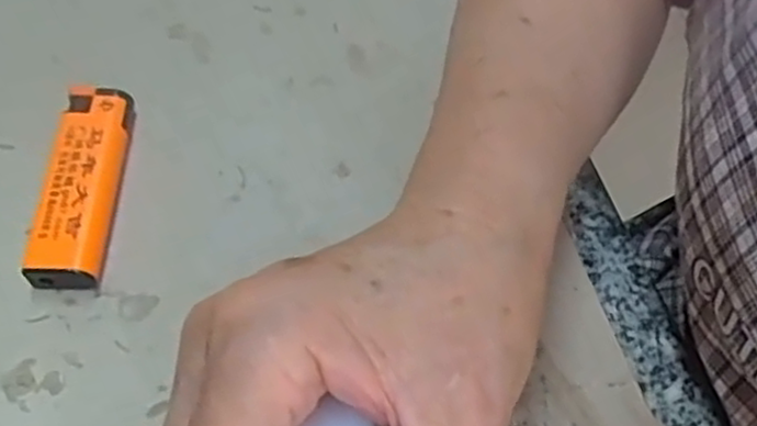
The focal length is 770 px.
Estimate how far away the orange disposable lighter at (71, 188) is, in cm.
27.6
